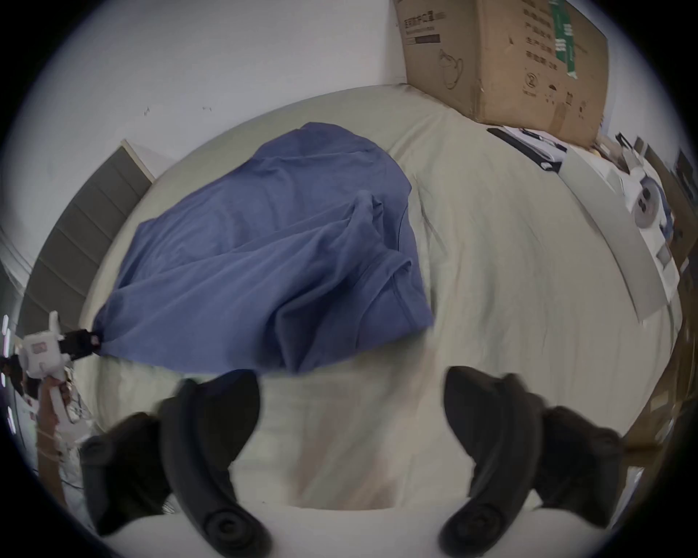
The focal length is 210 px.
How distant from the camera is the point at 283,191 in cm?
24.9

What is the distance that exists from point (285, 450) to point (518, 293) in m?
0.22

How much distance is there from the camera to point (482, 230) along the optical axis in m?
0.17

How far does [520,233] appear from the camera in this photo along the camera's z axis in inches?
6.48

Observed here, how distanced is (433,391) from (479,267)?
11.0cm

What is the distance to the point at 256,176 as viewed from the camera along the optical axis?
28.7cm

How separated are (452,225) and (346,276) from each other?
115 millimetres

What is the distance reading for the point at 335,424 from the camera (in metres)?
0.12

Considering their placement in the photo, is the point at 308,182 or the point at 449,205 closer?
the point at 449,205

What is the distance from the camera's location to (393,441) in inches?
4.23

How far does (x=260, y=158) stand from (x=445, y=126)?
35.0cm

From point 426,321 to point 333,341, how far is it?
0.07 meters

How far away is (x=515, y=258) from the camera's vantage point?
153 millimetres

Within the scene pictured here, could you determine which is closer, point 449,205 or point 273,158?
point 449,205

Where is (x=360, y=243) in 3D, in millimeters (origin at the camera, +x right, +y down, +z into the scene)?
(10, -33, 187)

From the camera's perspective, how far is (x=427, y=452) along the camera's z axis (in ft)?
0.32

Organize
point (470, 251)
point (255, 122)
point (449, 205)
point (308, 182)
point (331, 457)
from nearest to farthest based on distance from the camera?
point (331, 457), point (470, 251), point (449, 205), point (308, 182), point (255, 122)

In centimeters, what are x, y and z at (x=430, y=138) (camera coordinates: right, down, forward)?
(13.7, -23.5, 27.6)

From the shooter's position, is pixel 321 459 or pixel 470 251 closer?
pixel 321 459

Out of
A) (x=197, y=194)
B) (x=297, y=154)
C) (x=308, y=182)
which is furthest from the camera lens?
(x=197, y=194)

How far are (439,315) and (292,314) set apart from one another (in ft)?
0.39

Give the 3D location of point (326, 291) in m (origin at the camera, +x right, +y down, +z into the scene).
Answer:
(-0.019, 0.010, 0.174)

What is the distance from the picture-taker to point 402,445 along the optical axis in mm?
105
